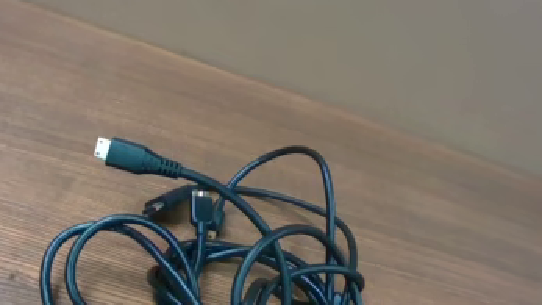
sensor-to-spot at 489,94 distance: 62.9 cm
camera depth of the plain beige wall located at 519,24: 58.7 cm
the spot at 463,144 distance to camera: 66.4 cm
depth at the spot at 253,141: 48.2 cm
